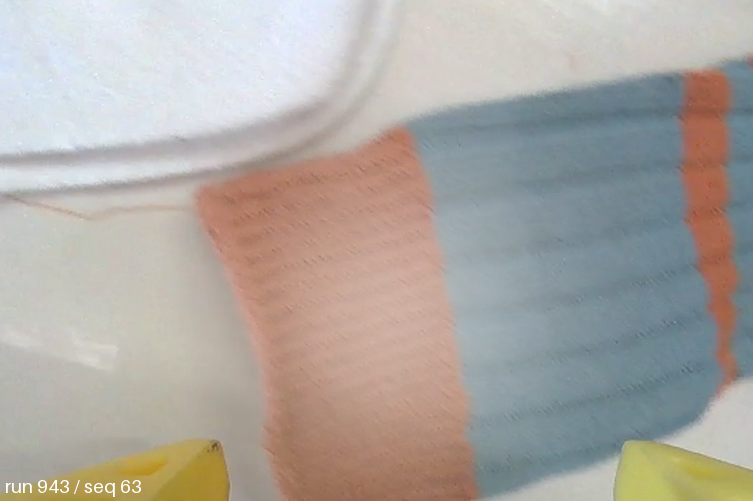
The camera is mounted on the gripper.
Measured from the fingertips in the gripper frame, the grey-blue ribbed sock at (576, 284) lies 3cm to the right, 1cm up and 4cm forward.
